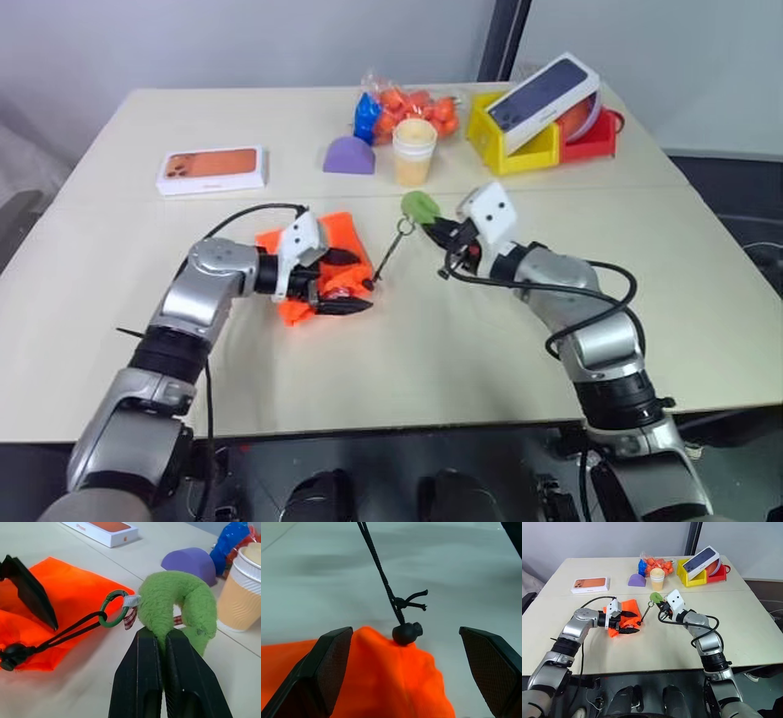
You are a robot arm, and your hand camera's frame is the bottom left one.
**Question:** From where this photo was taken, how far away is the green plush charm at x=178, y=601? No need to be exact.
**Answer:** 11 cm

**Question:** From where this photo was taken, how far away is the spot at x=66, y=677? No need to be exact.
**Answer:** 18 cm

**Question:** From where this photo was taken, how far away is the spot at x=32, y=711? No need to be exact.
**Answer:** 16 cm

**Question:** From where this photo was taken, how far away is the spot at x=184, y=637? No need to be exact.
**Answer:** 8 cm

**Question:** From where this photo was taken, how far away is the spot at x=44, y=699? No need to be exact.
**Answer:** 17 cm

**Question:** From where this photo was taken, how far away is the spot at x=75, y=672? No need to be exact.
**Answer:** 19 cm

